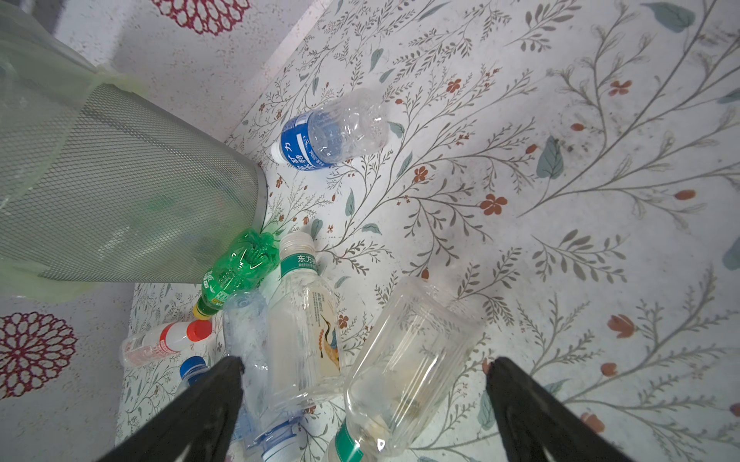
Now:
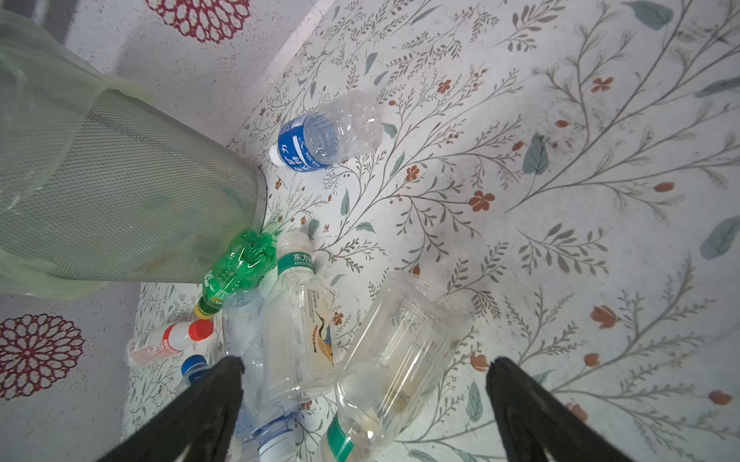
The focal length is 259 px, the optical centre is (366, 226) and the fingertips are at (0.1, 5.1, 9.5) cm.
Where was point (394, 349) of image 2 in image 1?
[402, 354]
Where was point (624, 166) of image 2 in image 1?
[642, 172]
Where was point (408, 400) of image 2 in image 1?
[422, 409]
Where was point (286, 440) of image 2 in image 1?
[290, 445]
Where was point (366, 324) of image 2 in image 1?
[377, 329]
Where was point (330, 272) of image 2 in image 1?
[335, 274]
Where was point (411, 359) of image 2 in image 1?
[426, 368]
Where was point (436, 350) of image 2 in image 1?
[449, 358]
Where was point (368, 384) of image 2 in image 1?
[375, 389]
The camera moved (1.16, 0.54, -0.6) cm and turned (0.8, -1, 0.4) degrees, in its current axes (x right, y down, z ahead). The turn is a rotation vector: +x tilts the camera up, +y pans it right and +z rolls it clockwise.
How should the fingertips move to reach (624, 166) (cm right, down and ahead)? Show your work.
Match in image 1: (642, 172)
Lens distortion: small
With the camera's turn undone = (642, 172) rotated by (-0.8, 1, -0.4) degrees = (651, 173)
Disparity in x = 651 - 624 = 27 px
Pixels from centre = 651 - 366 = 285 px
Depth = (focal length × move right - pixels from centre × move ahead) / disparity = (259 × 1.16 - 285 × (-0.6)) / 27 = (300.44 - (-171)) / 27 = 471.44 / 27 = 17.5 cm
Right of the camera ≈ 17.5 cm
Down from the camera ≈ -3.8 cm
Offset = (right, down, depth) - fingertips = (17.5, -3.8, 17.5) - (0.1, 5.1, 9.5) = (17.4, -8.9, 8.0) cm
Between the fingers? no
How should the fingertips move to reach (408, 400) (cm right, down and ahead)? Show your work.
Match in image 1: (422, 409)
Lens distortion: small
With the camera's turn undone = (422, 409) rotated by (-0.8, 1, -0.4) degrees = (429, 415)
Disparity in x = 429 - 408 = 21 px
Pixels from centre = 429 - 366 = 63 px
Depth = (focal length × move right - pixels from centre × move ahead) / disparity = (259 × 1.16 - 63 × (-0.6)) / 21 = (300.44 - (-37.8)) / 21 = 338.24 / 21 = 16.1 cm
Right of the camera ≈ 2.6 cm
Down from the camera ≈ 10.1 cm
Offset = (right, down, depth) - fingertips = (2.6, 10.1, 16.1) - (0.1, 5.1, 9.5) = (2.5, 5.0, 6.6) cm
Between the fingers? no
